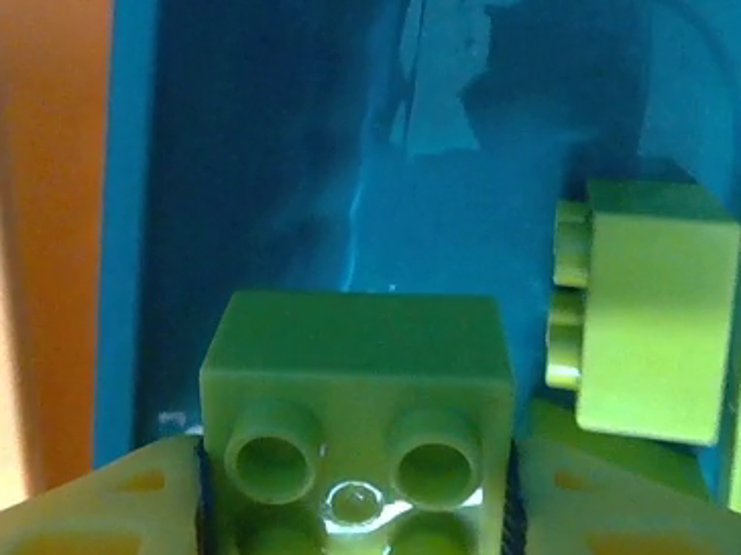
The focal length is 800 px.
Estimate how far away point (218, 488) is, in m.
0.08
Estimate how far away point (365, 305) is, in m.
0.09
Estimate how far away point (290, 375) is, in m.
0.08
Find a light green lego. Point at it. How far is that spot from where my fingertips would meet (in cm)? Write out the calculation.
Where the fingertips would meet: at (360, 482), depth ≈ 9.3 cm
Light green lego: at (357, 411), depth ≈ 8.2 cm
Forward = object depth − fingertip depth = 8.2 − 9.3 = -1.1 cm
Right of the fingertips ≈ -0.1 cm
Down from the fingertips ≈ -1.2 cm
Total distance = √(forward² + right² + down²) = √((-1.1)² + (-0.1)² + (-1.2)²) = 1.6 cm
